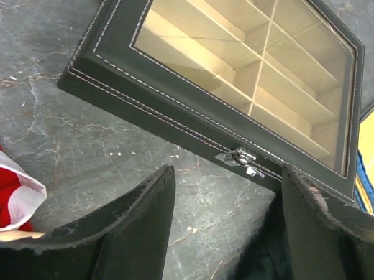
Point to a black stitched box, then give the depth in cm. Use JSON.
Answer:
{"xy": [137, 82], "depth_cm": 23.1}

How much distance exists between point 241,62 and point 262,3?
77mm

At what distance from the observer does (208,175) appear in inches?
13.58

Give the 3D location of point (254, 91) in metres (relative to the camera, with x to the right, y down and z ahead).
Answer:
(0.075, -0.054, 0.339)

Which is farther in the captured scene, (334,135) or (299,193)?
(334,135)

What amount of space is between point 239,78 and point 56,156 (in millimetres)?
207

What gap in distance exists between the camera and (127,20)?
0.763 feet

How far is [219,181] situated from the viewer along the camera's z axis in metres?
0.352

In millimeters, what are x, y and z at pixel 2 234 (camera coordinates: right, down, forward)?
(-108, 56, 201)

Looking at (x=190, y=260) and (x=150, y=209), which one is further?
(x=190, y=260)

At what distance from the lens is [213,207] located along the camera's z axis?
0.343 m

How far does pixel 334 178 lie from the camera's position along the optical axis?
0.345 meters

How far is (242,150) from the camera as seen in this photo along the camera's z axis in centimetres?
28.9

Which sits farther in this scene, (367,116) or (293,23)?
(367,116)

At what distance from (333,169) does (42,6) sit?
13.37 inches

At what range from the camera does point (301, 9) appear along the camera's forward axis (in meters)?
0.376

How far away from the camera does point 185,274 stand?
1.030 feet
